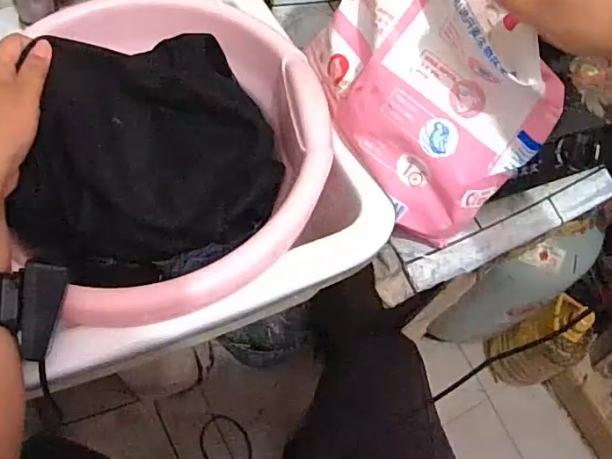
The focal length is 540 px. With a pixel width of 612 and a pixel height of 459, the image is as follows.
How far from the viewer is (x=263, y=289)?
0.411 metres

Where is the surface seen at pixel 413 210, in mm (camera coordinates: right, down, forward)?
(91, -15, 458)

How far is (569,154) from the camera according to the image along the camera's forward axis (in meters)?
0.527

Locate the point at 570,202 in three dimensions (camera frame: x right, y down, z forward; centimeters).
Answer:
(29.8, -2.2, 55.9)

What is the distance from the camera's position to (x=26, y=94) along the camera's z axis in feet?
1.075

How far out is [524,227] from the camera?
1.795 feet

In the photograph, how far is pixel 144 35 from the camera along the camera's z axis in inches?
18.97

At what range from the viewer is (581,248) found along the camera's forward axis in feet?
2.726

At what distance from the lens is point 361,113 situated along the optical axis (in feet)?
1.446

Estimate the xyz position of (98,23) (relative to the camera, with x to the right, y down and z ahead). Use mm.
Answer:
(-208, -199, 480)

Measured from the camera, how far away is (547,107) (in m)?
0.368

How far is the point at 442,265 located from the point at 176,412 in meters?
0.823

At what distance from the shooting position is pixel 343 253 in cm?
43.6
